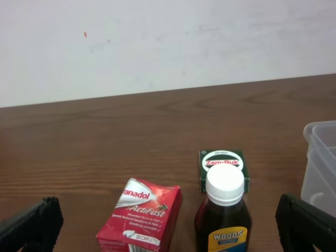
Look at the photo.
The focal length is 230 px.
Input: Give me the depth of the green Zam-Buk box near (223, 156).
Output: Around 33.0 cm.
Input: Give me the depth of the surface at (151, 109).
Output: Around 53.8 cm.
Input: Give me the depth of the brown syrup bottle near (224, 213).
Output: Around 18.5 cm.
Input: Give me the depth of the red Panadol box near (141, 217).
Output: Around 24.6 cm.
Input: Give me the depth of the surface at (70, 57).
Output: Around 56.9 cm.
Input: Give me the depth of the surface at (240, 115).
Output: Around 47.2 cm.
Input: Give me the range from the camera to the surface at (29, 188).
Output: That's 35.5 cm.
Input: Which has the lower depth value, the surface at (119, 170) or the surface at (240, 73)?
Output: The surface at (119, 170), I think.
